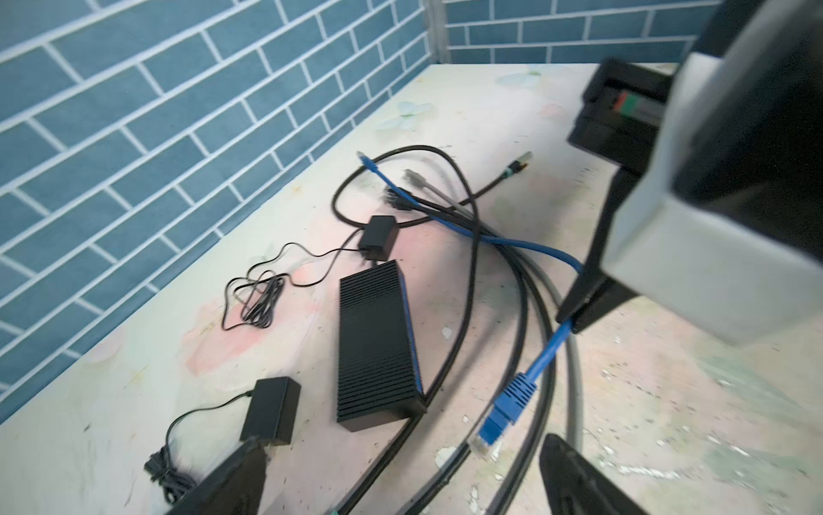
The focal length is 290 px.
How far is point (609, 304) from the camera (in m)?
0.14
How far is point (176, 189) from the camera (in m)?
0.43
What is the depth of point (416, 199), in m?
0.39
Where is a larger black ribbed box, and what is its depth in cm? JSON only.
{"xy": [378, 372], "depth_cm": 23.5}
